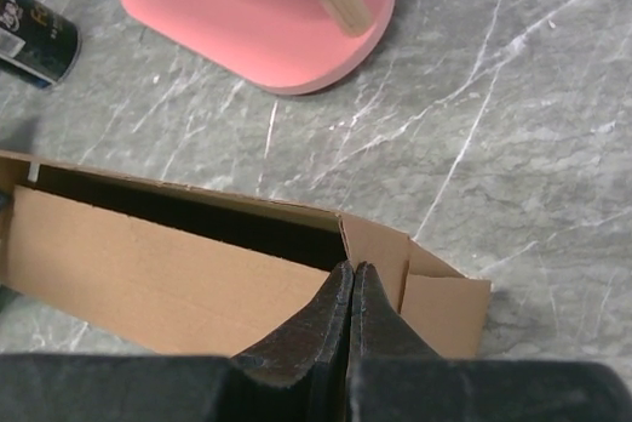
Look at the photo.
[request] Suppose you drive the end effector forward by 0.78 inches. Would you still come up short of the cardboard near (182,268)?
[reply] Yes.
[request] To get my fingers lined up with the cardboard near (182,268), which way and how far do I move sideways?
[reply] Left by 84 millimeters.
